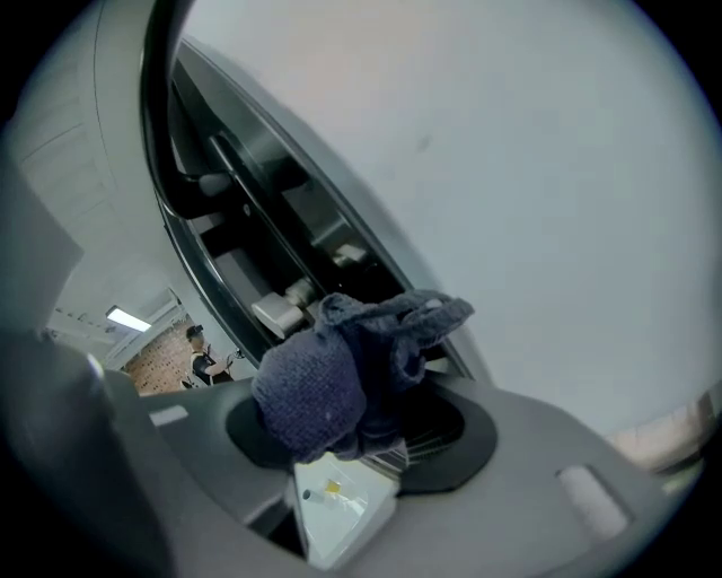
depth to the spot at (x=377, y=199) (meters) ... 0.076
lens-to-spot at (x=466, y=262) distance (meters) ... 0.070
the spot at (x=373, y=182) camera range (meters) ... 0.073
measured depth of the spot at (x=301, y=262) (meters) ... 0.109
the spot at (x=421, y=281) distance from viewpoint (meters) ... 0.086
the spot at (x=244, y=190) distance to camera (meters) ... 0.103
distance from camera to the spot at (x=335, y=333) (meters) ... 0.076
